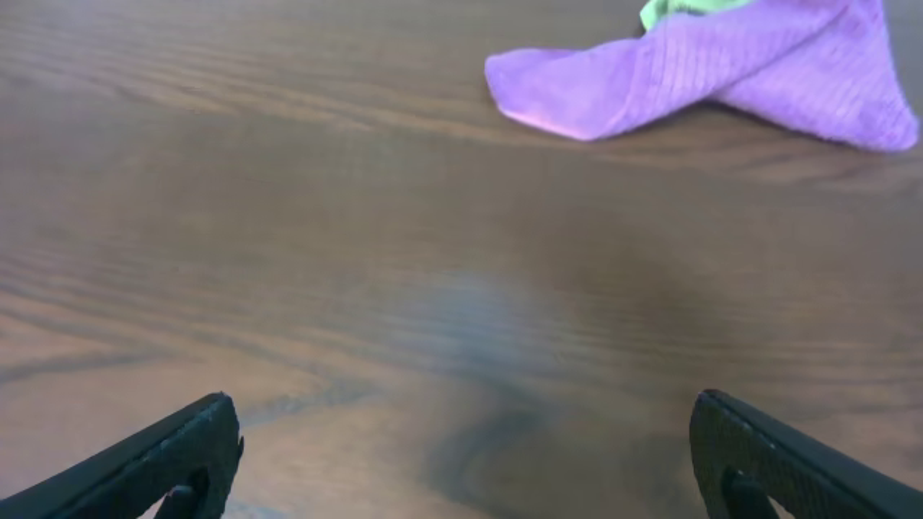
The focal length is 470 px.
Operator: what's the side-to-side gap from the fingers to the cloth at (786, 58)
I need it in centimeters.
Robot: Just about 23.3 centimeters right.
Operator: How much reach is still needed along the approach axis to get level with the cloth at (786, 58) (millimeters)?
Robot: Something like 289 millimeters.
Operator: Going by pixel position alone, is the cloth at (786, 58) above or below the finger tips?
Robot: The cloth at (786, 58) appears above the finger tips in the picture.
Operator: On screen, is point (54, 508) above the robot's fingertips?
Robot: No.
